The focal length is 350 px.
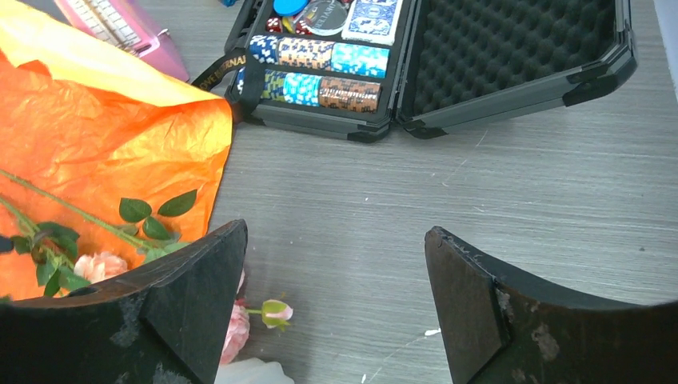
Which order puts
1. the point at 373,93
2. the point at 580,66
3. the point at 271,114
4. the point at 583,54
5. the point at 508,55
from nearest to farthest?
the point at 580,66, the point at 583,54, the point at 508,55, the point at 373,93, the point at 271,114

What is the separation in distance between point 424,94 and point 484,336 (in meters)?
0.354

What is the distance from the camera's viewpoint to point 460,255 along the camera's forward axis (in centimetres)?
10.7

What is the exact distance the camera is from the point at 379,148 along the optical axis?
44.3 centimetres

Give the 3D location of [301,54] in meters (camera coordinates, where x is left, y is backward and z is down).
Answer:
(0.048, -0.425, -0.171)

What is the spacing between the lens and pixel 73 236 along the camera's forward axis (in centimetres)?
42.9

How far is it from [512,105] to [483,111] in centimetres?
2.7

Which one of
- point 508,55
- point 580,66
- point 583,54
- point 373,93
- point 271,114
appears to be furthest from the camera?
point 271,114

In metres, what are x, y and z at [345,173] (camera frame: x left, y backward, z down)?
(-0.006, -0.435, -0.025)

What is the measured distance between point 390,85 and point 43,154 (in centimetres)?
49.0

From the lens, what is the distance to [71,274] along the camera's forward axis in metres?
0.375

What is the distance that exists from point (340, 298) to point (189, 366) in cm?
29.8

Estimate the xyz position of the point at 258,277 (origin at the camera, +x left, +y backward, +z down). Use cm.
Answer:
(9.5, -39.8, 9.7)

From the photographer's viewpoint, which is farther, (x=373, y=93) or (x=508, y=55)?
(x=373, y=93)

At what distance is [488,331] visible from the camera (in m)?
0.087

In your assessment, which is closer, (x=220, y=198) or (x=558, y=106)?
(x=558, y=106)

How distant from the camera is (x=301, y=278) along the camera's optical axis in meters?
0.394

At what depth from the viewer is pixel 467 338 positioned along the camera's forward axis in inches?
3.99

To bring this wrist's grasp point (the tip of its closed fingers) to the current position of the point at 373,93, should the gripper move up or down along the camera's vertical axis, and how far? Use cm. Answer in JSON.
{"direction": "up", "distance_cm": 13.0}

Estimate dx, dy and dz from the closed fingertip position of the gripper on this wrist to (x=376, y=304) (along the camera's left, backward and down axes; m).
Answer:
(-0.043, -0.228, 0.105)

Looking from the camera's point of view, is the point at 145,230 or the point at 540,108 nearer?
the point at 540,108

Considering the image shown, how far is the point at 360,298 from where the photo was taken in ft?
1.247

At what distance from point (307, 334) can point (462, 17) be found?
1.343 ft

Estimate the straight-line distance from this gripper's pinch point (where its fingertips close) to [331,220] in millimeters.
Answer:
266

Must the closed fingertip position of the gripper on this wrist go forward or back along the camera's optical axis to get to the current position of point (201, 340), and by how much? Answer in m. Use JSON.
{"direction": "back", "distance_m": 0.046}

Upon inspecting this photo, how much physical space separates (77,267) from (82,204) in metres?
0.113

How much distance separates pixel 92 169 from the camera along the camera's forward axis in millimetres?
464
